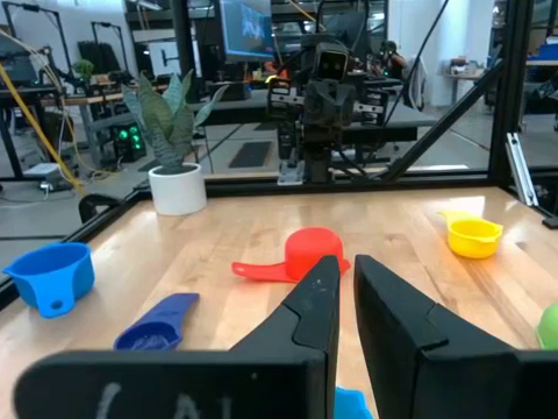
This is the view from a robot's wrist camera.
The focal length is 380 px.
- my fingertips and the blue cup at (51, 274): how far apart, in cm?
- 40.1 cm.
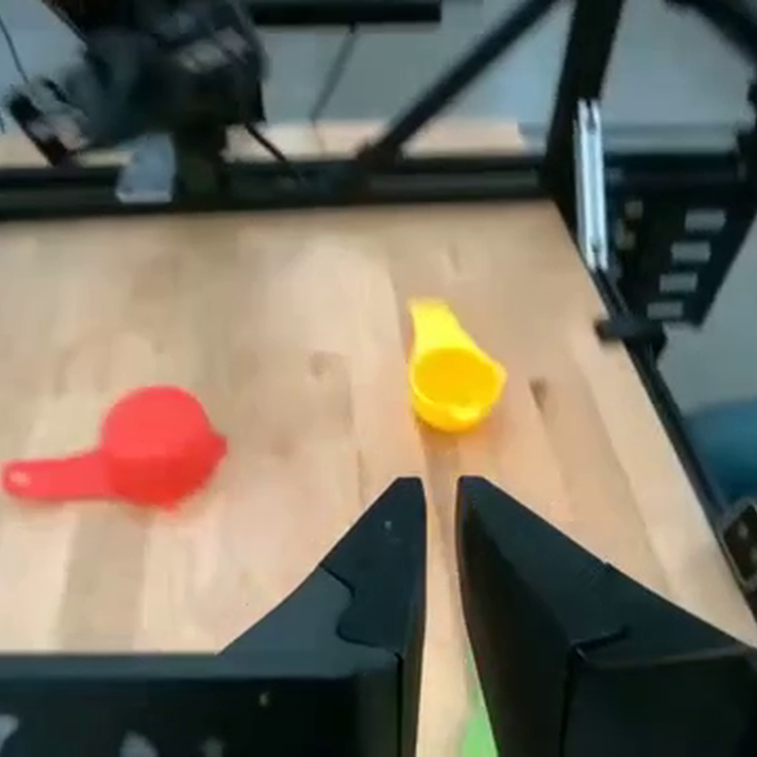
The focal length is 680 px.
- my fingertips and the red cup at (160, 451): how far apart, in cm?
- 36.6 cm.
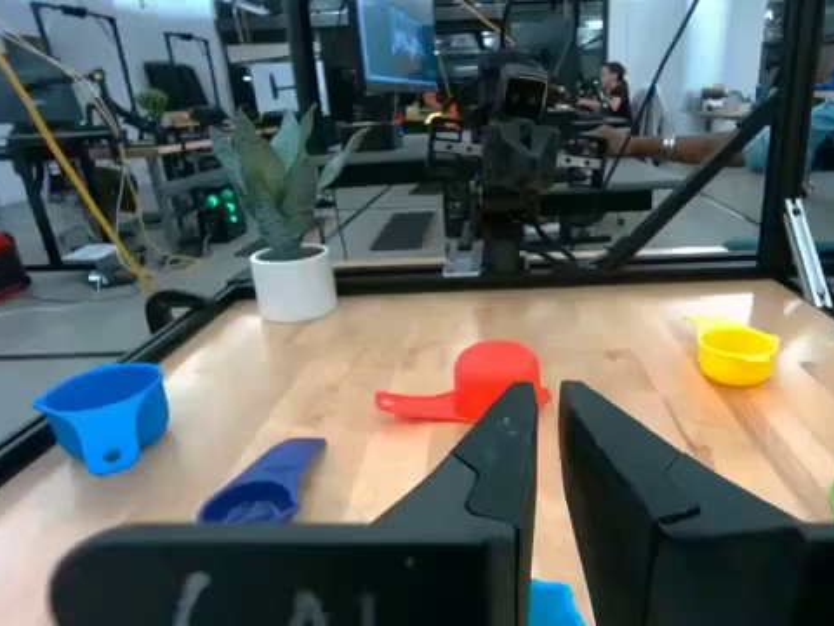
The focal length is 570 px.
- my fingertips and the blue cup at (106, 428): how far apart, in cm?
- 39.6 cm.
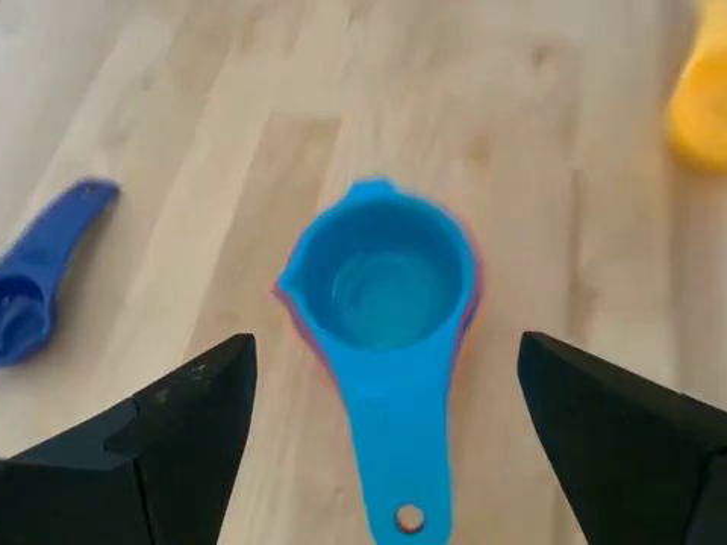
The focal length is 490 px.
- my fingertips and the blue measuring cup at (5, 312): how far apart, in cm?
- 25.8 cm.
